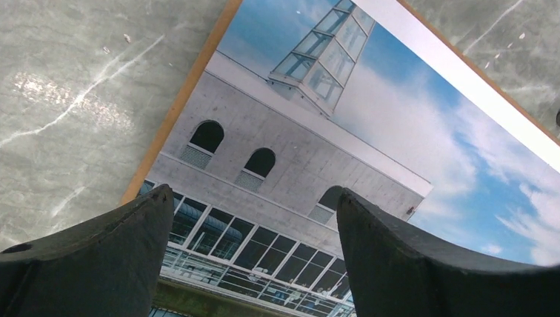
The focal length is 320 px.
[request] So which is further, the surface at (432, 174) or the surface at (170, 37)? Reply in plain English.
[reply] The surface at (432, 174), I'd say.
[request] What distance separates the surface at (210, 291) from the camera? Reply in plain English.
[reply] Roughly 23.5 centimeters.
[request] What's the distance to the surface at (399, 61) from the camera position? Reply in plain English.
[reply] Maybe 20.1 centimeters.
[request] Give the depth of the surface at (246, 264) relative to the camera. Reply in plain English.
[reply] About 23.4 centimeters from the camera.
